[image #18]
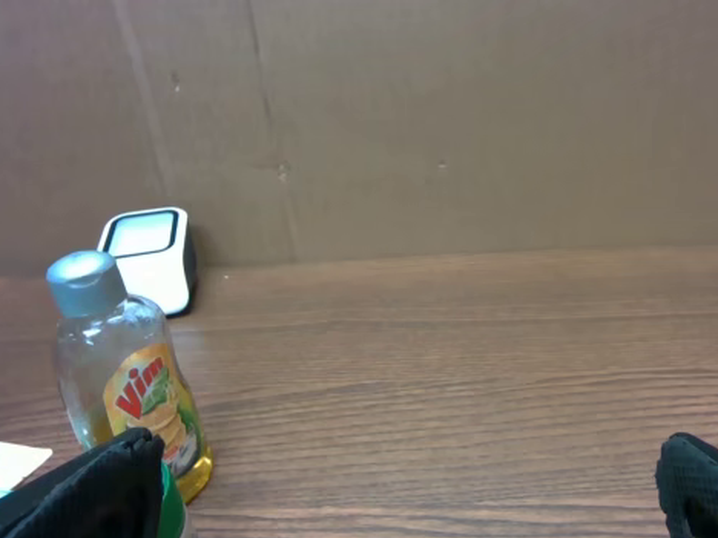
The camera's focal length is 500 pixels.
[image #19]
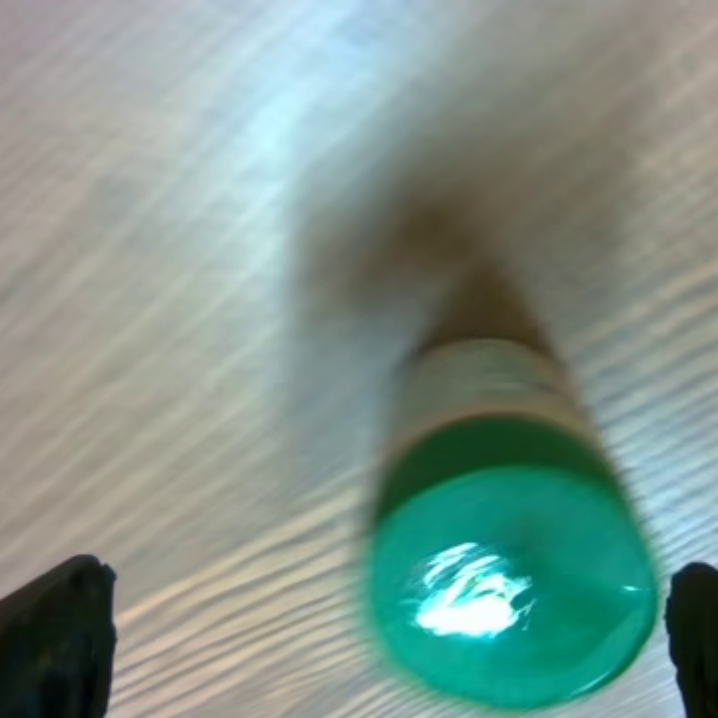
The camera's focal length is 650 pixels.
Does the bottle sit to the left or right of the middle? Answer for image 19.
right
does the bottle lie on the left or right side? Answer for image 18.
left
